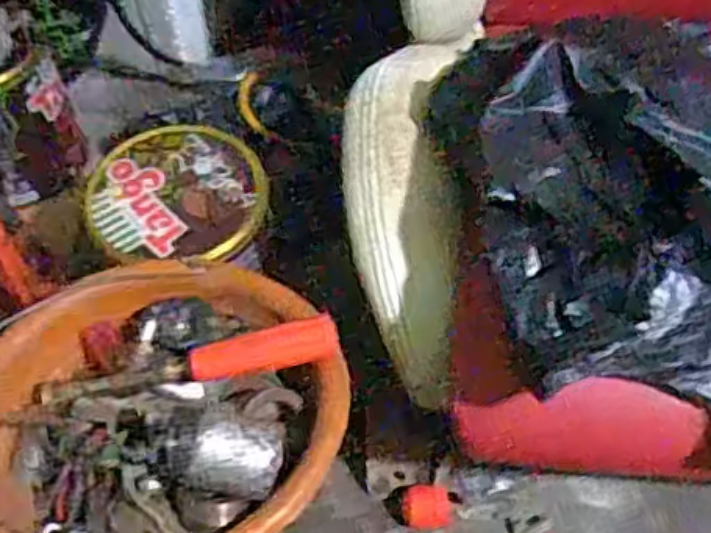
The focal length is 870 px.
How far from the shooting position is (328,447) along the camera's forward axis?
22.58 inches

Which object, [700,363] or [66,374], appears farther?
[66,374]

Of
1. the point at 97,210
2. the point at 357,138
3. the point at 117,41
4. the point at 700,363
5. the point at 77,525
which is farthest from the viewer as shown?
the point at 117,41

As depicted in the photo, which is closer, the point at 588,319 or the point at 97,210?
the point at 588,319

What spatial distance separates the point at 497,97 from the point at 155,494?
33.7 cm

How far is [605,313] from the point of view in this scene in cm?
54.3

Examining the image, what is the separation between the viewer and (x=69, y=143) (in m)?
0.923

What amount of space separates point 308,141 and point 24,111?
28.2cm

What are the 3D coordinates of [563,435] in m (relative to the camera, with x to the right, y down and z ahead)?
(0.170, 0.139, 0.707)

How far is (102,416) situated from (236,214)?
0.190 m

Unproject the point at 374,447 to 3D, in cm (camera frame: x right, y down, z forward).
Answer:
(1.6, 14.9, 71.9)

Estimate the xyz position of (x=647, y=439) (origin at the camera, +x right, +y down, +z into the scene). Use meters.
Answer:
(0.242, 0.144, 0.710)

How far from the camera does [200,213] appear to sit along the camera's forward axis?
0.711m

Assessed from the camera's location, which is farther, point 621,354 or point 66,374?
point 66,374

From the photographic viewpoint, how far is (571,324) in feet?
1.784

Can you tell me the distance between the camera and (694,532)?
0.678m

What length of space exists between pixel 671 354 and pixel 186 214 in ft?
1.277

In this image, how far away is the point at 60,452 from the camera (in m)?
0.615

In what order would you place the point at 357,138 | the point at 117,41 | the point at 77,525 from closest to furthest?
1. the point at 77,525
2. the point at 357,138
3. the point at 117,41

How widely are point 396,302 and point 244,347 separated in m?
0.109

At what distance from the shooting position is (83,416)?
623mm

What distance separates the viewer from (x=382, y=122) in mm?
657

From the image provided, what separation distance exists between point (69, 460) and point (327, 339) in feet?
0.630
